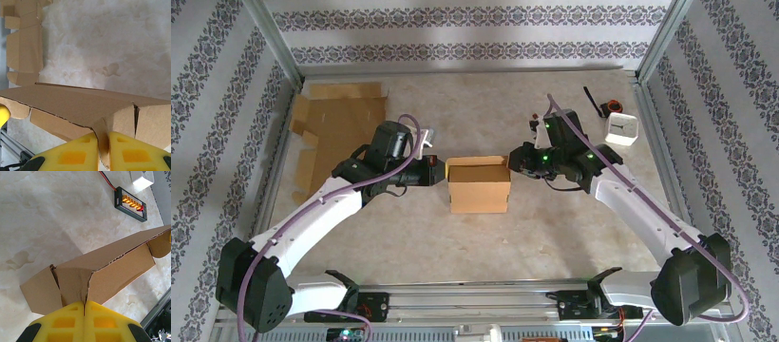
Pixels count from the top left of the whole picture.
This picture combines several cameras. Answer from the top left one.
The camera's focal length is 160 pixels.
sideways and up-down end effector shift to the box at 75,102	2cm to the left, 0cm up
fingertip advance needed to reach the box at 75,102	4cm
